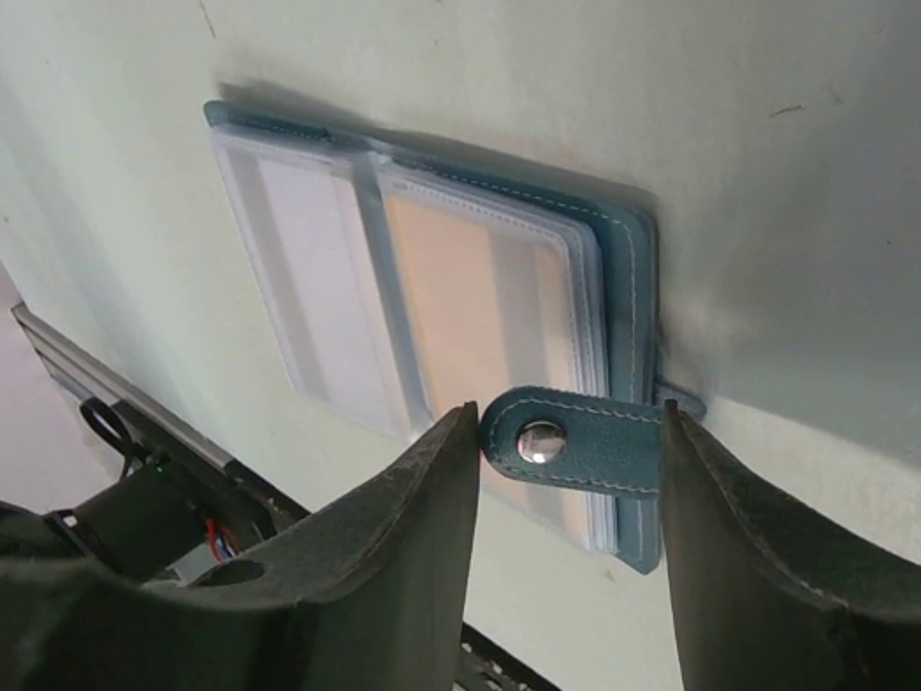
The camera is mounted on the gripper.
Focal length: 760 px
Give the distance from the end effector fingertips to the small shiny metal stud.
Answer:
0.7cm
